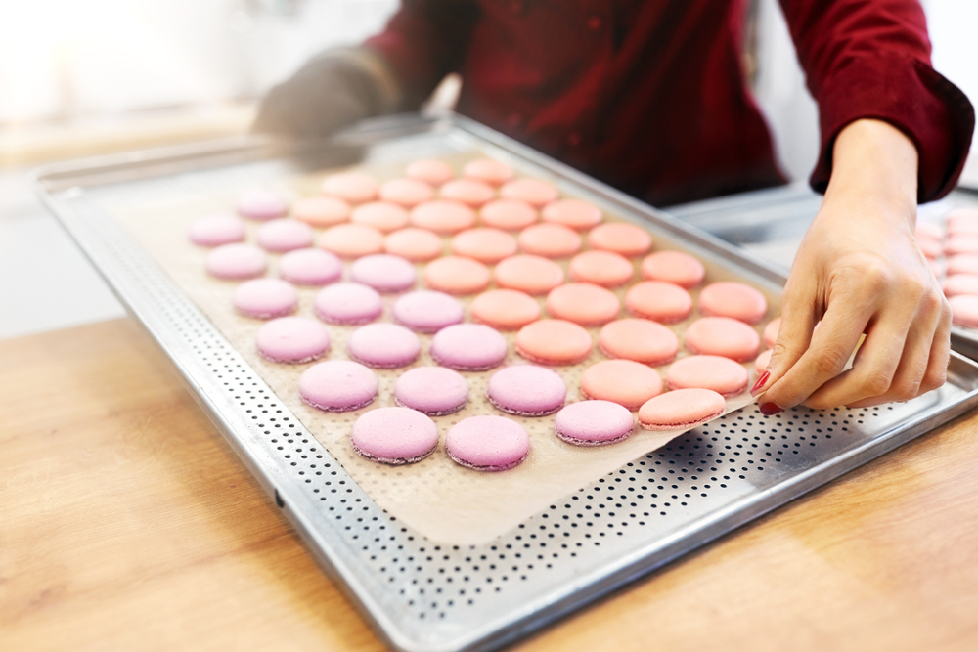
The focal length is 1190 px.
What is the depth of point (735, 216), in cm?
86.9
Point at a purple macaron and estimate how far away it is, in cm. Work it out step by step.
Location: (394, 435)
Edges: (350, 434), (437, 437)
Apparent size = √((437 − 350)² + (437 − 434)²) = 87 px
Physical size ≈ 4.4 cm
Depth = focal length × physical size ÷ apparent size = 1190 × 4.4 ÷ 87 = 60.2 cm
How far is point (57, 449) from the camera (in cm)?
62.3
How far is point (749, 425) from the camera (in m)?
0.618
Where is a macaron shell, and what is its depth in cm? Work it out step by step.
Location: (681, 410)
Edges: (639, 417), (725, 401)
Apparent size = √((725 − 639)² + (417 − 401)²) = 87 px
Physical size ≈ 4.5 cm
Depth = focal length × physical size ÷ apparent size = 1190 × 4.5 ÷ 87 = 61.6 cm
